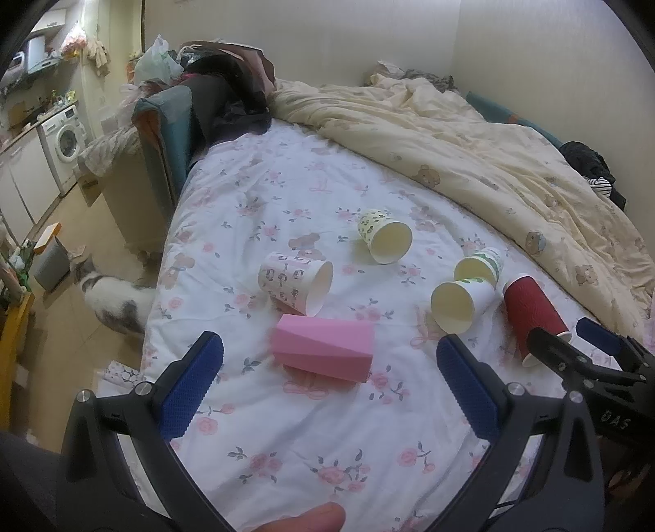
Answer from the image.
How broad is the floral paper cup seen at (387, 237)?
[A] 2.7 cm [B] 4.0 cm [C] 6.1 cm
C
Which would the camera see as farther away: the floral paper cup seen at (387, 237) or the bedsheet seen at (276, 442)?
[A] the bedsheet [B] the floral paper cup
B
